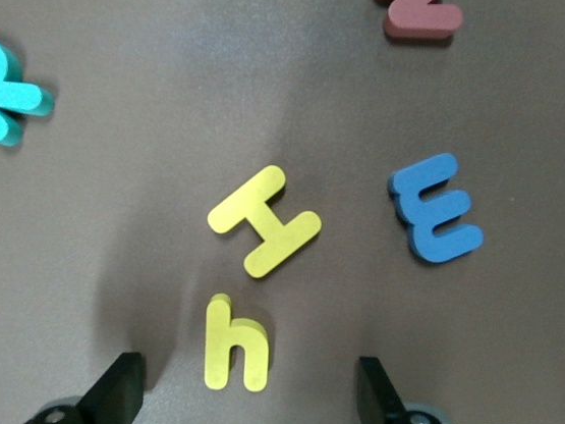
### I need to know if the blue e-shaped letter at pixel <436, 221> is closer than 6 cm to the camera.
no

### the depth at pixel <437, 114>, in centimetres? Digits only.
14.7

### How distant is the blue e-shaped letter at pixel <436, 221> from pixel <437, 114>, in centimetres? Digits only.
4.0

